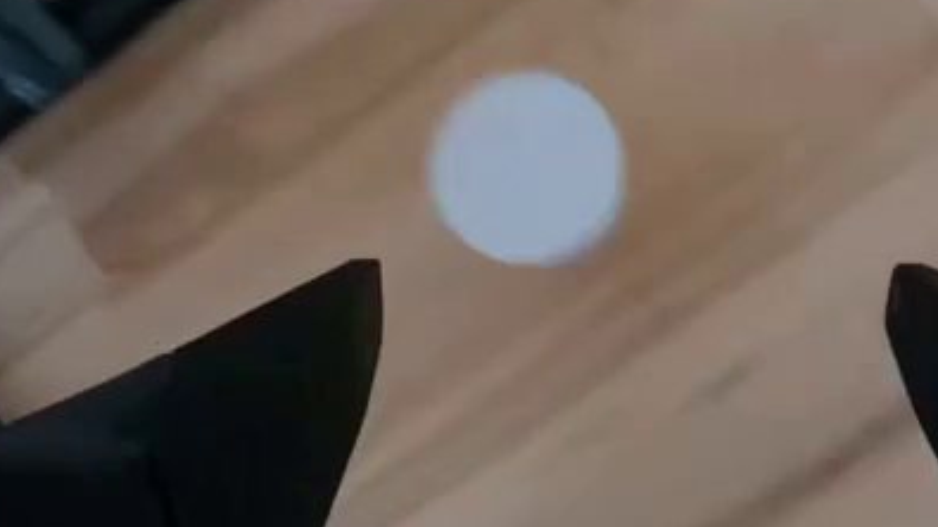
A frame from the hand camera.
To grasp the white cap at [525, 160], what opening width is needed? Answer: It measures about 4.5 cm.
